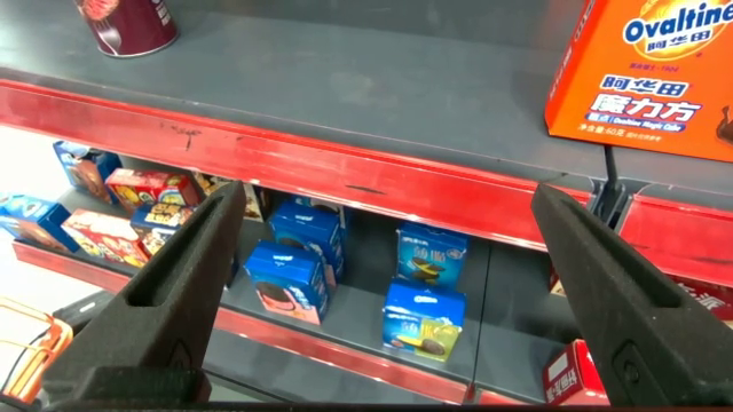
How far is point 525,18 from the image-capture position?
12.84 inches

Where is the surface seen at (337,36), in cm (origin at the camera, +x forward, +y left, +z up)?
(32.6, 2.5, 15.1)

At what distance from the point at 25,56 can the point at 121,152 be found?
157 mm

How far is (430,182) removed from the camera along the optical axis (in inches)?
8.99

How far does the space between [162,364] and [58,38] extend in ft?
1.425

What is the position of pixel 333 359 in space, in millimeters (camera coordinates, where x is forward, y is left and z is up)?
(615, 52, -253)

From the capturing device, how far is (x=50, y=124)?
30.4 centimetres

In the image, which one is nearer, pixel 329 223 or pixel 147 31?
pixel 147 31

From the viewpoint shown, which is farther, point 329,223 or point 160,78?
point 329,223

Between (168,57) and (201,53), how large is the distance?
2.8 centimetres

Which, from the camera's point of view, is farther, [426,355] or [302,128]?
[426,355]

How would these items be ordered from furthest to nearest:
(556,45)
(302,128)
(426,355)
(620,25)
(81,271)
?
(81,271)
(426,355)
(556,45)
(302,128)
(620,25)

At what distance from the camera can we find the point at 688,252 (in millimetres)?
204

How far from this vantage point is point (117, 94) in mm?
287

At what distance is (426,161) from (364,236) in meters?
0.485

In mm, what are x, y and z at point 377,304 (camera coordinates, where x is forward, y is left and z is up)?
(619, -20, -163)

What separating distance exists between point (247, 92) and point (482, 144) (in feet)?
0.567

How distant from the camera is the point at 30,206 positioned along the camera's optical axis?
0.682 m

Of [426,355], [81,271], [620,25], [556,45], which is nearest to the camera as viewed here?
[620,25]

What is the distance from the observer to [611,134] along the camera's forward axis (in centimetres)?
21.6

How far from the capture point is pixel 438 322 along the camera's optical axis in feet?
1.532

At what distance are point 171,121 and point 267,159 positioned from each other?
3.06 inches

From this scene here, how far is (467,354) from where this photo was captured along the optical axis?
0.557 m
